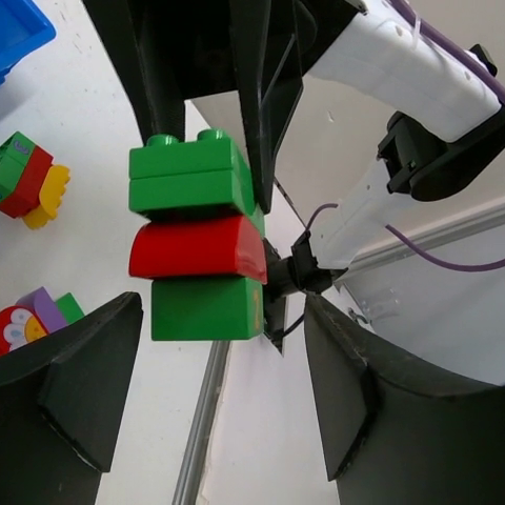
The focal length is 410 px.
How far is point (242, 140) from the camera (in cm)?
88.9
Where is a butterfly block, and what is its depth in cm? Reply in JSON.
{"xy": [15, 326], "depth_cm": 30.5}
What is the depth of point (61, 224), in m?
0.413
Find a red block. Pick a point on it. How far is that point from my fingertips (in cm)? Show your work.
Where the fingertips would meet: at (220, 303), depth ≈ 14.9 cm
Red block: at (223, 246), depth ≈ 11.3 cm
Forward = object depth - fingertip depth = 11.3 - 14.9 = -3.6 cm
Right of the fingertips ≈ 0.2 cm
Down from the fingertips ≈ -1.9 cm
Straight-line distance = √(forward² + right² + down²) = √((-3.6)² + 0.2² + (-1.9)²) = 4.1 cm
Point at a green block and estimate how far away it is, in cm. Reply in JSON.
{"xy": [204, 307], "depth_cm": 12.4}
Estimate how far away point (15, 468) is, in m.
0.069
